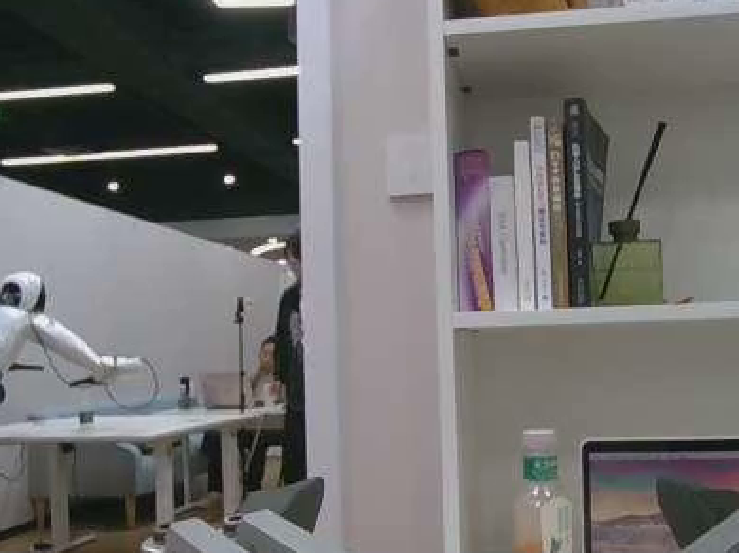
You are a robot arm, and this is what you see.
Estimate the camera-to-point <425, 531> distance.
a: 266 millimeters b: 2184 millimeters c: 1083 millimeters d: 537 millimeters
c
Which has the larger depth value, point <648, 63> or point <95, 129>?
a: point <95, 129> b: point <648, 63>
a
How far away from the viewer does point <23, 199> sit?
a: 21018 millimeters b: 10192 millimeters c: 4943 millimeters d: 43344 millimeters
c
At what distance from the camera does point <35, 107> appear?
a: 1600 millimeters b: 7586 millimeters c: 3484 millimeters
b
